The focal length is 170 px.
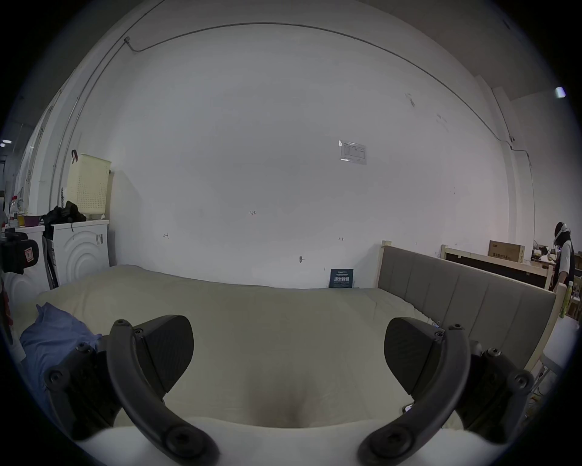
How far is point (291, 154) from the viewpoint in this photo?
1091 millimetres

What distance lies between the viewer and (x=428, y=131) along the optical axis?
3.922ft

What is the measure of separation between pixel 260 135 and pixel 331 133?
51.2cm

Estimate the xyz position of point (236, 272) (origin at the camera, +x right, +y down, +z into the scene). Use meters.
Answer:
(-0.368, 0.267, 1.111)

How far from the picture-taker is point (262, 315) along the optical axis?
28.02 inches

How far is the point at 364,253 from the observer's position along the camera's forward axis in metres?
1.202

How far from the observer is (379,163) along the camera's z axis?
116.4 cm

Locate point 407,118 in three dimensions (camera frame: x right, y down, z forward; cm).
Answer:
(111.7, -110.2, 116.1)

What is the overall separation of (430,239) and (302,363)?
1.560m

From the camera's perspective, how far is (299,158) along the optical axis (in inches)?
43.27

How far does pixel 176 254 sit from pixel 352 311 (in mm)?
1191

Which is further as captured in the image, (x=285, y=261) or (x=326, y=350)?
(x=285, y=261)

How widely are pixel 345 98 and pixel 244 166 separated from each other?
1001 mm

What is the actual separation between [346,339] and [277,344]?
26.1 centimetres

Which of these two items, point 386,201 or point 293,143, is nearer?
point 293,143

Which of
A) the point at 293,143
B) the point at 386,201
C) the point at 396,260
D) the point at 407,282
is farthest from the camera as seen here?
the point at 386,201

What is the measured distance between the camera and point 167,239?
104.3cm

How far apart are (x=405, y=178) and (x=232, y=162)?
1359 mm

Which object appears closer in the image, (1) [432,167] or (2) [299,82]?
(2) [299,82]

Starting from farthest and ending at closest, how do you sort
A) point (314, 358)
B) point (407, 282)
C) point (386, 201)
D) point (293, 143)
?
1. point (386, 201)
2. point (293, 143)
3. point (407, 282)
4. point (314, 358)

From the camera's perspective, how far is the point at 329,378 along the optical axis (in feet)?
1.215

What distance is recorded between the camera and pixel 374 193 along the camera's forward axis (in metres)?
1.176

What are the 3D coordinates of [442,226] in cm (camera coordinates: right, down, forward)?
(150.8, -7.2, 128.4)
